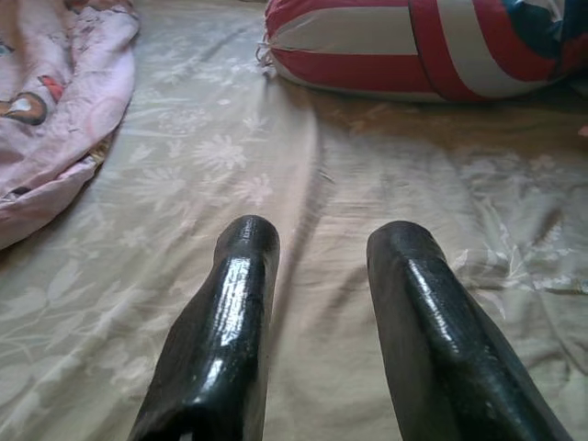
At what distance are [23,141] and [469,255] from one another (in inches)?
22.81

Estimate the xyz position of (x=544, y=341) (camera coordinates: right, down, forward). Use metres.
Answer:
(0.242, 0.118, 0.357)

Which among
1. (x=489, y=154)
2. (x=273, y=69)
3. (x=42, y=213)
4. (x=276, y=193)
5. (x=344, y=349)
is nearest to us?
(x=344, y=349)

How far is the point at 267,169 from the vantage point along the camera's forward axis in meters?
0.53

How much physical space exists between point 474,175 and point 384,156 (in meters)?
0.14

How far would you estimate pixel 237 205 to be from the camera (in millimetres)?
467

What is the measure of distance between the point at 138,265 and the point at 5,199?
15.1cm

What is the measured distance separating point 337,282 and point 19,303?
30.6 cm

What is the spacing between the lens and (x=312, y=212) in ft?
1.52

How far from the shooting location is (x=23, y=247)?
15.42 inches

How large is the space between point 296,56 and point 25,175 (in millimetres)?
458

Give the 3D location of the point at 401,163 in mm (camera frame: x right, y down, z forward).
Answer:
(163, -87, 563)

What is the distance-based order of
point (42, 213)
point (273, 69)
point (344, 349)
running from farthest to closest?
point (273, 69) → point (42, 213) → point (344, 349)

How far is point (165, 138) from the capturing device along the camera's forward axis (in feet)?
1.86

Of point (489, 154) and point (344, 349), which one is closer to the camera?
point (344, 349)

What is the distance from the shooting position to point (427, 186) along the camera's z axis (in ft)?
1.72

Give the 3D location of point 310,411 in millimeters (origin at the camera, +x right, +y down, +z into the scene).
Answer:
(12, 153, 296)

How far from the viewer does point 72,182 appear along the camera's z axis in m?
0.43

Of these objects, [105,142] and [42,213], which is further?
[105,142]

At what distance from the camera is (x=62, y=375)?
0.30m

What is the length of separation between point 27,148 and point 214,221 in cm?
27.2

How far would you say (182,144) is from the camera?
55.8 centimetres
